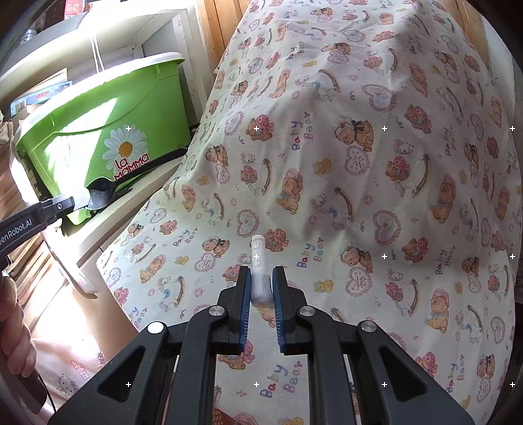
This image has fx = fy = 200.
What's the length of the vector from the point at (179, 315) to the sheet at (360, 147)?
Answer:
About 239 millimeters
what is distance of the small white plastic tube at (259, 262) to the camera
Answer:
About 122 millimeters
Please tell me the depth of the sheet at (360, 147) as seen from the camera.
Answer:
About 160 millimeters
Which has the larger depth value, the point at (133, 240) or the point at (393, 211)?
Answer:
The point at (133, 240)
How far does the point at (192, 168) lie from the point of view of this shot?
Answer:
About 318 millimeters
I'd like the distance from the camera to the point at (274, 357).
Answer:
About 136 millimeters
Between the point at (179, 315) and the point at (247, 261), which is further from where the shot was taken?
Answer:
The point at (247, 261)
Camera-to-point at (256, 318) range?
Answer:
About 166 millimeters
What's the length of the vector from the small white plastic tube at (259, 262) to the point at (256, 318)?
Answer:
About 77 millimeters
